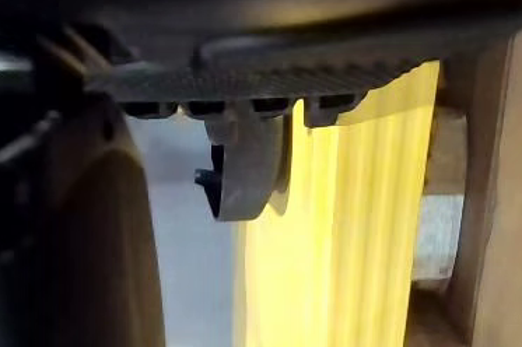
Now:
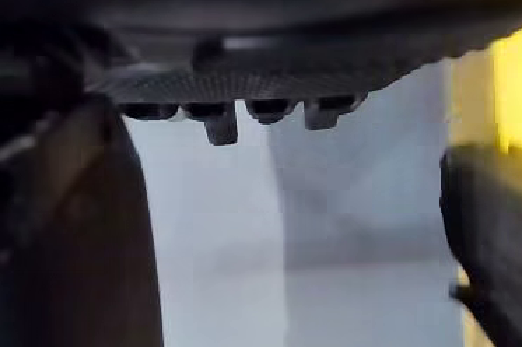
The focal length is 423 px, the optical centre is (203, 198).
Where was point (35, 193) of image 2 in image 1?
on the gripper
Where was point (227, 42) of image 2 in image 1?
on the gripper
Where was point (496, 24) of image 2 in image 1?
on the gripper
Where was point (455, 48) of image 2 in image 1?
on the gripper
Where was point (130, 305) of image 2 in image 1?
on the gripper
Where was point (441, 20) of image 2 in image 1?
on the gripper
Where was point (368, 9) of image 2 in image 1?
on the gripper
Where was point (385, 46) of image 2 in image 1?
on the gripper
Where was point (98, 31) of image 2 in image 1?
on the gripper
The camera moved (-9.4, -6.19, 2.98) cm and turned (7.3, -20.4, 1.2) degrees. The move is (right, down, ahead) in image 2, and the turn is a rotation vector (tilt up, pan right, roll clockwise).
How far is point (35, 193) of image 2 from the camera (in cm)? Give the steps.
In image 1: it moves with the camera, so can't triangulate
Depth by eye ≈ 4.7 cm
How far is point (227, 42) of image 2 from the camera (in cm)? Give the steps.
In image 1: it moves with the camera, so can't triangulate
Depth by eye ≈ 6.0 cm
